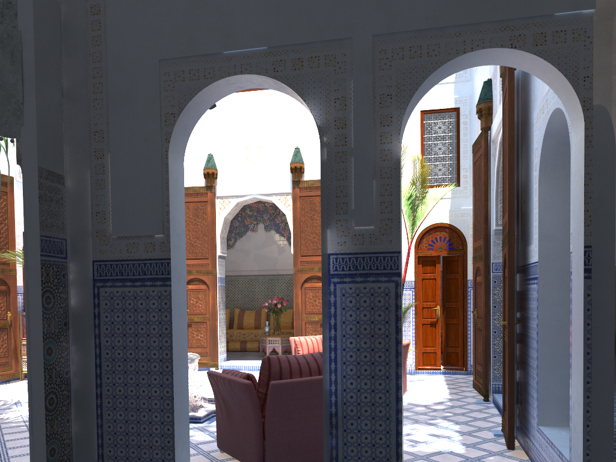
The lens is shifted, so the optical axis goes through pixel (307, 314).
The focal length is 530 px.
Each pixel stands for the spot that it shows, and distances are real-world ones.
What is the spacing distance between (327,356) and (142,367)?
2.89ft

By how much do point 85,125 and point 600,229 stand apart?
7.81ft

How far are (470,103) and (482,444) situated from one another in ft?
15.1

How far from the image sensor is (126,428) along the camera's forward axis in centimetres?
247

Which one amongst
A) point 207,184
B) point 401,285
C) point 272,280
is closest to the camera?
point 401,285

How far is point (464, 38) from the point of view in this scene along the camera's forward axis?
2.09 m

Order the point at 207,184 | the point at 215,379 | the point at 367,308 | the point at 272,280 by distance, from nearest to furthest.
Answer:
the point at 367,308
the point at 215,379
the point at 207,184
the point at 272,280

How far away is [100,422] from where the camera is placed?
8.18 ft

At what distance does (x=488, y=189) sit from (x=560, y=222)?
7.61ft

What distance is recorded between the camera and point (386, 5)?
214cm

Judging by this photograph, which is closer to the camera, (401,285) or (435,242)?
(401,285)

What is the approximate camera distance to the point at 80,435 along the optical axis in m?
2.53

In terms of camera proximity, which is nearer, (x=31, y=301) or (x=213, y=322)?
(x=31, y=301)

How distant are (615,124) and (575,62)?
7365 millimetres

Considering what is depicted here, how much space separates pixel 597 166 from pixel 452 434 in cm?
217

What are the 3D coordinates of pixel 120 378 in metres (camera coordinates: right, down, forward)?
(-0.88, 0.30, 2.46)

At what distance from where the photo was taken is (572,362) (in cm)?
204

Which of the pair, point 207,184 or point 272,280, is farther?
point 272,280

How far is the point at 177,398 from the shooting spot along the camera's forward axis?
2280mm

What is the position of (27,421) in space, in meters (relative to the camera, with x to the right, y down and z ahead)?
(-2.33, 0.89, 4.38)

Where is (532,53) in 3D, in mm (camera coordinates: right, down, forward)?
(871, -1009, 2042)

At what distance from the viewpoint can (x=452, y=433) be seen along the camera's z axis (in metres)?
3.85

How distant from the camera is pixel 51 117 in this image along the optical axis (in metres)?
2.40
